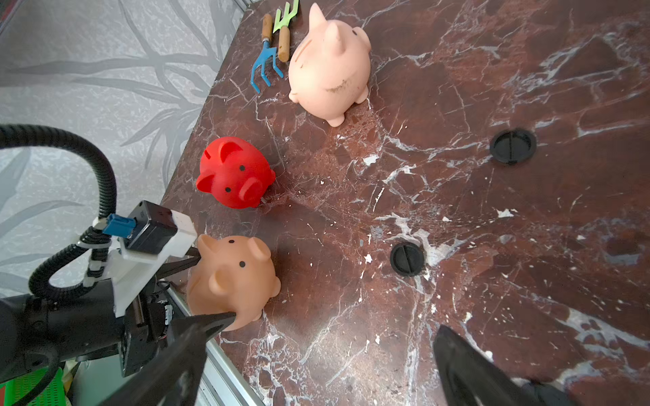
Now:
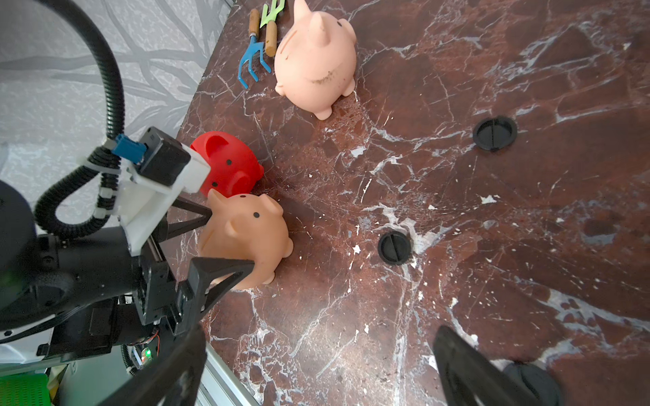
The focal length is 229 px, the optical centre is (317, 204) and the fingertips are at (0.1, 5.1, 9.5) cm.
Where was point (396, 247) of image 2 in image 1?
[409, 258]
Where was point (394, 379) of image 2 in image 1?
[406, 392]
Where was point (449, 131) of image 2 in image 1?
[465, 142]
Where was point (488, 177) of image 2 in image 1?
[505, 191]
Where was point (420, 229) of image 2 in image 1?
[433, 241]
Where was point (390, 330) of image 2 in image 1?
[401, 342]
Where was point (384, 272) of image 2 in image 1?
[396, 283]
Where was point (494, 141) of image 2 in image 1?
[512, 154]
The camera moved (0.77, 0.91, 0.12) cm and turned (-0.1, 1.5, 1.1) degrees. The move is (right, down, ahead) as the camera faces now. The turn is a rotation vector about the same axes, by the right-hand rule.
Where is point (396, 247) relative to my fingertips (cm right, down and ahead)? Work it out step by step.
In image 1: (409, 258)
Lens distortion: small
With the camera's turn undone = (409, 258) rotated by (0.1, -1.5, -1.1) degrees = (403, 255)
Parallax in y = 255 - 247 = 8 px, too small to triangulate
Depth by eye ~ 25.6 cm
Right of the camera ~ 8.9 cm
Down from the camera ~ 4.5 cm
Offset = (right, down, depth) - fingertips = (8.9, 4.5, 25.6) - (0.1, 5.1, 9.5) = (8.8, -0.6, 16.1) cm
Would the fingertips close on that exact spot? no
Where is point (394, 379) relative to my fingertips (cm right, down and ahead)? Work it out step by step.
In image 1: (406, 392)
Lens distortion: small
With the camera's turn undone = (406, 392) rotated by (0.1, -1.5, -1.1) degrees = (403, 388)
Parallax in x = 403 - 394 = 9 px, too small to triangulate
Depth by eye ~ 22.6 cm
Right of the camera ~ 7.7 cm
Down from the camera ~ 16.2 cm
Offset = (right, down, depth) - fingertips = (7.7, 16.2, 22.6) - (0.1, 5.1, 9.5) = (7.6, 11.1, 13.1) cm
Would the fingertips close on that exact spot? no
